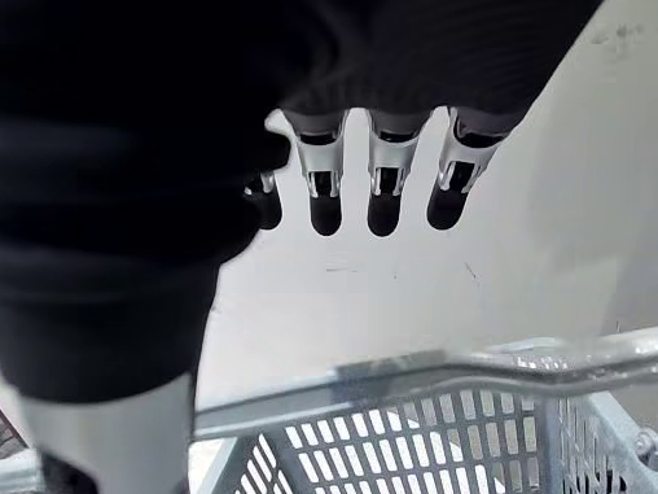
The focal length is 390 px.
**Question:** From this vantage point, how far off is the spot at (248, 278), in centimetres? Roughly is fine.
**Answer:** 54

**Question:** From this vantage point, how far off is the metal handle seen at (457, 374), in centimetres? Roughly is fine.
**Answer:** 14

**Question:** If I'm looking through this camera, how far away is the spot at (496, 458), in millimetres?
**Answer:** 310

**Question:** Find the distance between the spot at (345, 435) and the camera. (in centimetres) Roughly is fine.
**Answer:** 33

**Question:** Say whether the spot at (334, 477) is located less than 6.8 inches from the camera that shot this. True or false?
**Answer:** false

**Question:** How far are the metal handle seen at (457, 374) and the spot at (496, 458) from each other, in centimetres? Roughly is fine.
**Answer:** 23

